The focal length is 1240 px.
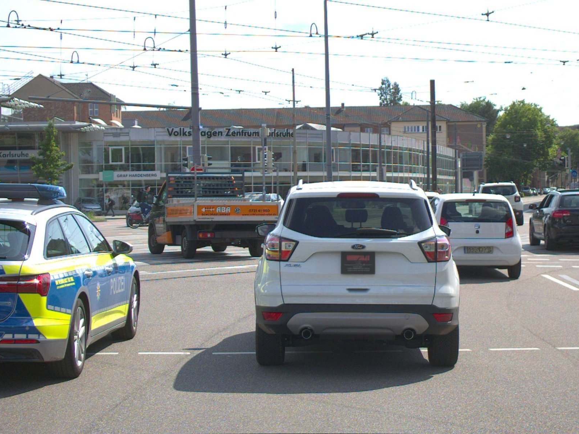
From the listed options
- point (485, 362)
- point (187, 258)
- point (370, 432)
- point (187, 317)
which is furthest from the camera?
point (187, 258)

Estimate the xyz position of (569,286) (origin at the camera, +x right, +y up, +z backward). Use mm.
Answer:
(4580, -1135, -20273)

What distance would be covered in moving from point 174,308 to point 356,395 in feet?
23.6

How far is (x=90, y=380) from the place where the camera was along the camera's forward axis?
10.2m

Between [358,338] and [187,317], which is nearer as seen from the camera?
[358,338]

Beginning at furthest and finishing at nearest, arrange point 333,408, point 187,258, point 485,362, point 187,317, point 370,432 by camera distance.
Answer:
point 187,258, point 187,317, point 485,362, point 333,408, point 370,432

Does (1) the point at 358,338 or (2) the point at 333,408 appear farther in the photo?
(1) the point at 358,338

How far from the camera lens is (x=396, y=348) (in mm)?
10694

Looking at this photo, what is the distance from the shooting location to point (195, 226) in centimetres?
2905

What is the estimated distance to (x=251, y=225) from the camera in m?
29.0

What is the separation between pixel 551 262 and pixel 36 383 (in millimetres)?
17393

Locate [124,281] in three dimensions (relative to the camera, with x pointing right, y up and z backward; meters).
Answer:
(-1.60, -0.62, -12.02)

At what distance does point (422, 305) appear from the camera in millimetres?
10102

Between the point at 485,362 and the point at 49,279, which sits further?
the point at 485,362

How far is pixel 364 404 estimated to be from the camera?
916 cm

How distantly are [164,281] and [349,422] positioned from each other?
12.7 meters

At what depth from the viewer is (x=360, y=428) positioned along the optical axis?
27.1 ft

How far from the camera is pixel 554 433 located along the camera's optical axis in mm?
8020

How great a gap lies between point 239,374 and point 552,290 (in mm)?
9946

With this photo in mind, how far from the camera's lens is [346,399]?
9338 mm

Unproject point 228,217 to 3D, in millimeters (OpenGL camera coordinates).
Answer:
(-1329, -10, -26862)

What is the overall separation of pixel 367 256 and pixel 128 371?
2401 millimetres

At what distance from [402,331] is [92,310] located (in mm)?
2616
